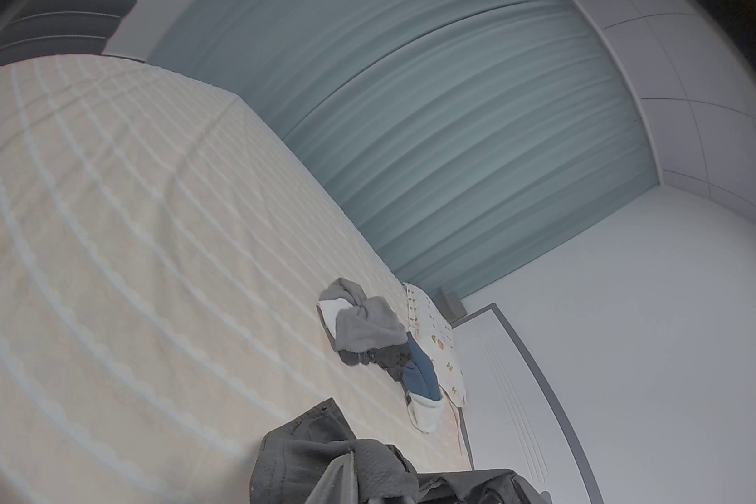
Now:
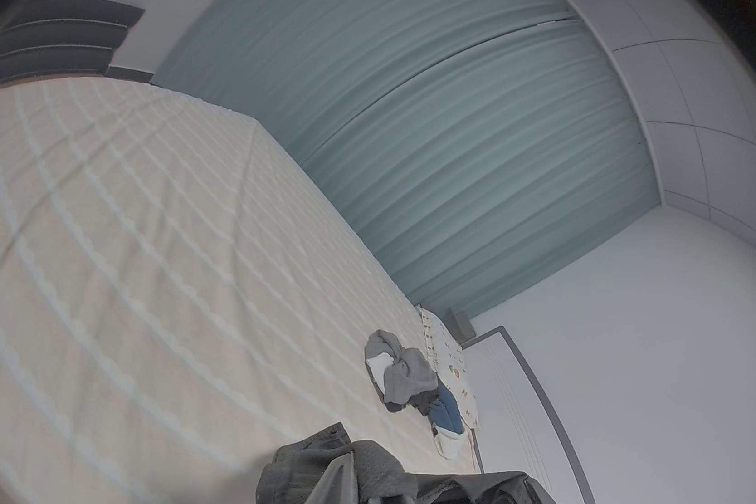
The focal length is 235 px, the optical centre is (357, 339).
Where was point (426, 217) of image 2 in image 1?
[412, 190]
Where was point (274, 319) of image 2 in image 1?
[202, 239]
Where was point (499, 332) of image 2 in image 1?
[491, 309]
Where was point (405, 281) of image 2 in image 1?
[391, 257]
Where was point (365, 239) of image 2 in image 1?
[350, 213]
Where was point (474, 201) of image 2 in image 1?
[462, 173]
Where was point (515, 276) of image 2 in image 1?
[509, 254]
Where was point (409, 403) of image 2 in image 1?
[372, 358]
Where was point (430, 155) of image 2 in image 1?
[414, 126]
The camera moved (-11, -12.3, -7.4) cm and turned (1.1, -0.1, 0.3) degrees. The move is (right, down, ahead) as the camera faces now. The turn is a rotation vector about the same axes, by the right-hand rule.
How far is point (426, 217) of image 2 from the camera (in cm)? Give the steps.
In image 1: (412, 190)
Lens distortion: too large to triangulate
Depth by eye ≈ 143.6 cm
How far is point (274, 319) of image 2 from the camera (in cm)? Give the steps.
In image 1: (202, 239)
Lens distortion: too large to triangulate
Depth by eye ≈ 40.8 cm
